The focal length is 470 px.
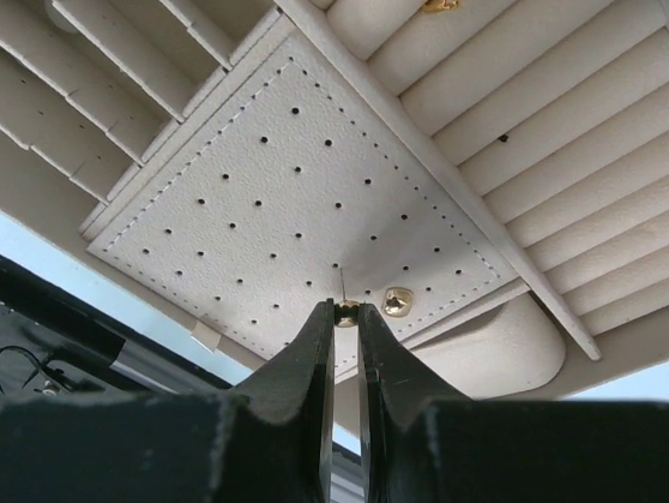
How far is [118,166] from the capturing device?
157mm

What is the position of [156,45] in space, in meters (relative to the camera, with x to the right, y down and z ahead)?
(-0.054, -0.063, 0.144)

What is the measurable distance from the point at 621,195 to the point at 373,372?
0.098 metres

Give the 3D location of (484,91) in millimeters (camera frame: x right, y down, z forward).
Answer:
(39, -41, 119)

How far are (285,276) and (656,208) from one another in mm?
116

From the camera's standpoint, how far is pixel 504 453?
0.102ft

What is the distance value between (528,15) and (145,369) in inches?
13.70

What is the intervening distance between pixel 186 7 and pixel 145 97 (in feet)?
0.165

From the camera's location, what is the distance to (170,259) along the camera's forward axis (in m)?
0.153

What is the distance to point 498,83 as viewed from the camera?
117 mm

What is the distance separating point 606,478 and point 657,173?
128 mm

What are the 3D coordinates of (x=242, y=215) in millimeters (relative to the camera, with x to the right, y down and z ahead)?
(-27, -11, 141)

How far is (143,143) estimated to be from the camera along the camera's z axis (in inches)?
5.43

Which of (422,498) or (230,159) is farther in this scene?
(230,159)

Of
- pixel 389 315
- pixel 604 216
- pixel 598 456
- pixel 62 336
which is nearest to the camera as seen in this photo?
pixel 598 456

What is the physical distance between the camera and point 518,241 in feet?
0.484

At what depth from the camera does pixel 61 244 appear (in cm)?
14.6

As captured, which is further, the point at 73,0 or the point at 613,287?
the point at 613,287

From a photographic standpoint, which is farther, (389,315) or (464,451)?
(389,315)

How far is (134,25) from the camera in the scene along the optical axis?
141 mm

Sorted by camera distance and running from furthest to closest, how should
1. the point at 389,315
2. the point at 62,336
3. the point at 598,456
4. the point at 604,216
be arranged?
1. the point at 62,336
2. the point at 389,315
3. the point at 604,216
4. the point at 598,456

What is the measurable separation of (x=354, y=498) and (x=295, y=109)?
435 millimetres

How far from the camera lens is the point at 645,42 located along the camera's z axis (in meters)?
0.108
